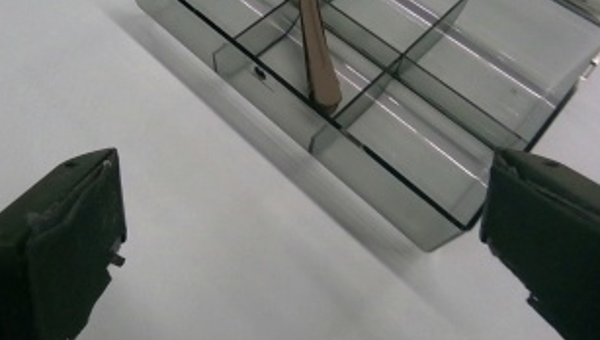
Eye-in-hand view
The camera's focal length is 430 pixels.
Q1. Tell me the distance from the viewpoint to the brown stick.
A1. 19.7 cm

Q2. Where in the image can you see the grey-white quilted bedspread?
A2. Not in the image

